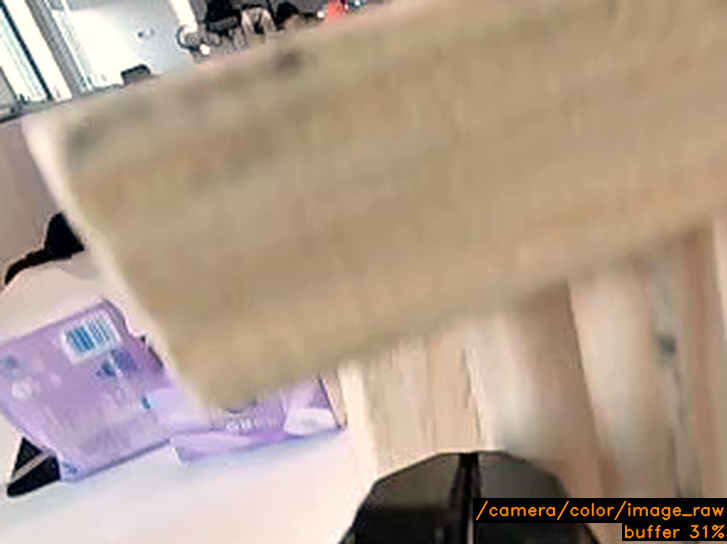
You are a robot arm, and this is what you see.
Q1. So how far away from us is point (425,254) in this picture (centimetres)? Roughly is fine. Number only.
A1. 7

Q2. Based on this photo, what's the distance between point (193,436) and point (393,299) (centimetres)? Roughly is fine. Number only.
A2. 47

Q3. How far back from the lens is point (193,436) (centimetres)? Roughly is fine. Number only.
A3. 51

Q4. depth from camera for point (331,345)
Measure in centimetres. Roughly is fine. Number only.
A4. 7

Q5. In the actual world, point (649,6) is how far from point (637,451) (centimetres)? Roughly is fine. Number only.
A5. 5

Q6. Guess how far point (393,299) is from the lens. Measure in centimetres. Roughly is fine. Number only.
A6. 7

